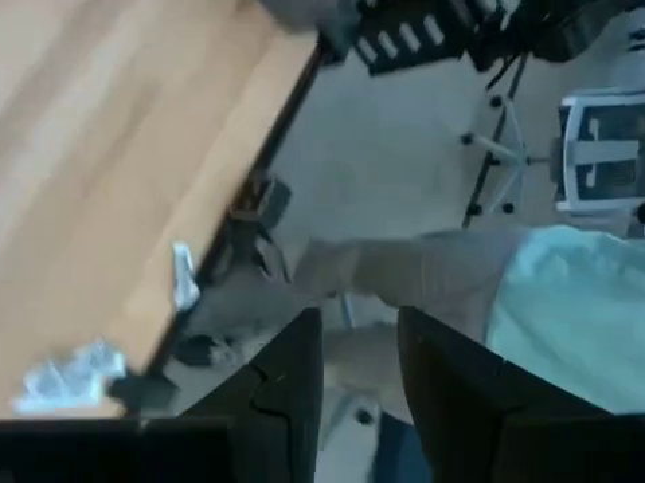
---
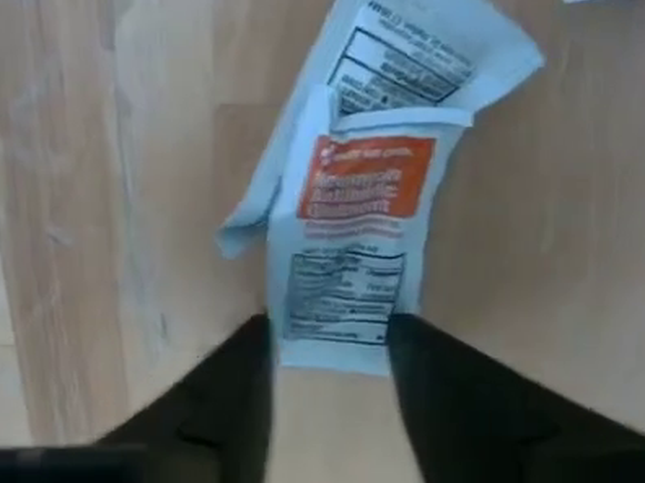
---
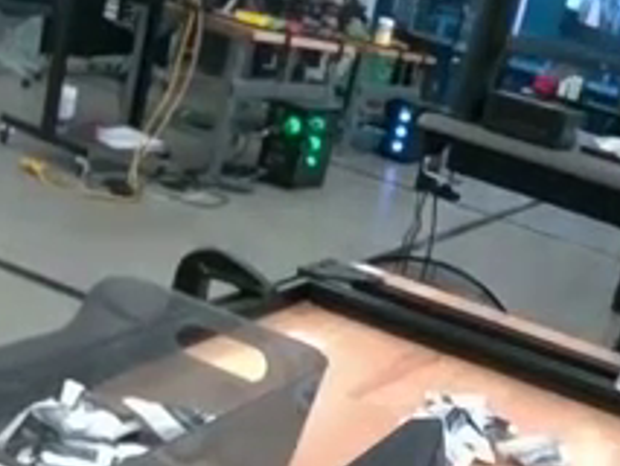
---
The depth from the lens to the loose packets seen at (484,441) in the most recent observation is 0.61 m.
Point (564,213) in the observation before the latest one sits 0.09 m from the camera.
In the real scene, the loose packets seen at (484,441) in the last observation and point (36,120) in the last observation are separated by 4.62 m, point to point.
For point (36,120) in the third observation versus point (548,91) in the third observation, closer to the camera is point (548,91) in the third observation.
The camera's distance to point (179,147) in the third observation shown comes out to 5.01 m.
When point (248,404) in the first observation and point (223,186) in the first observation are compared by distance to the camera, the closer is point (248,404) in the first observation.
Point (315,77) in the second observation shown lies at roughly 0.08 m from the camera.
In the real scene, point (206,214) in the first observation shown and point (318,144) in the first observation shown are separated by 1.10 m, point to point.
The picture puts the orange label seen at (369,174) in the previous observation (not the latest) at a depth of 0.09 m.
